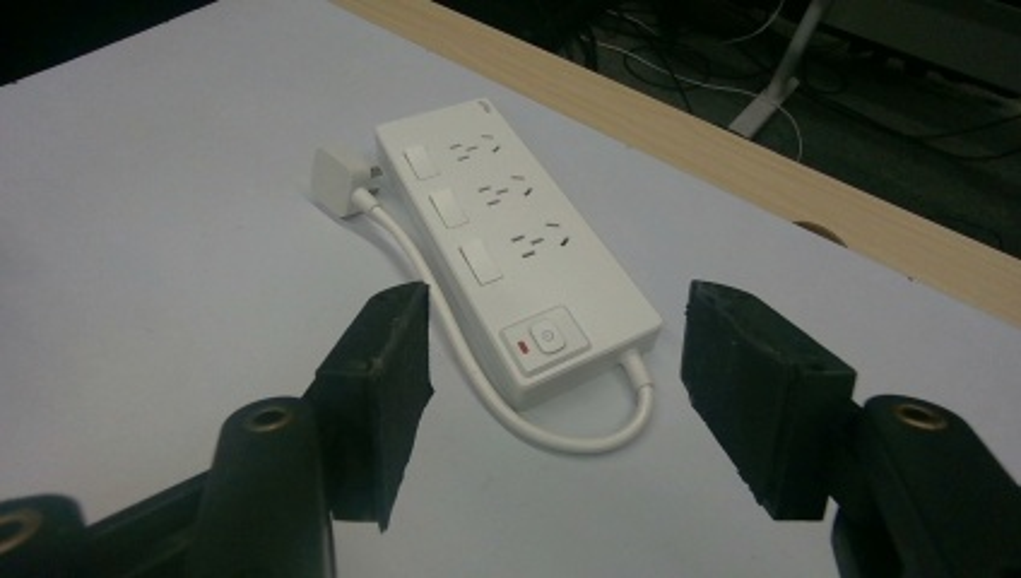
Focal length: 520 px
Pick the nearer of the switch at (415, 155) and the white plastic three-socket power strip. Should be the white plastic three-socket power strip.
Is the white plastic three-socket power strip more than 50 millimeters in width? yep
